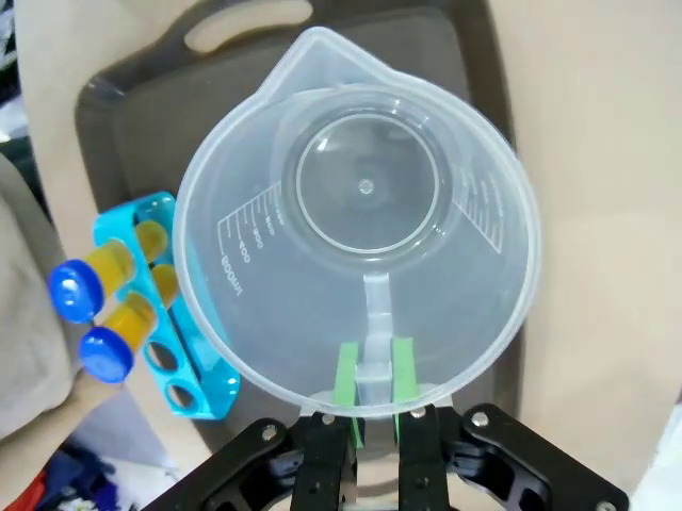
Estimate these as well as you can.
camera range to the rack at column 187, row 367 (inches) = 9.8
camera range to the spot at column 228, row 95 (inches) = 9.1
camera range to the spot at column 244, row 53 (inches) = 8.7
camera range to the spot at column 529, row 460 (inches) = 3.1
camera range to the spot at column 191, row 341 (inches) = 10.3
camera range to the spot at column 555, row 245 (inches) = 9.8
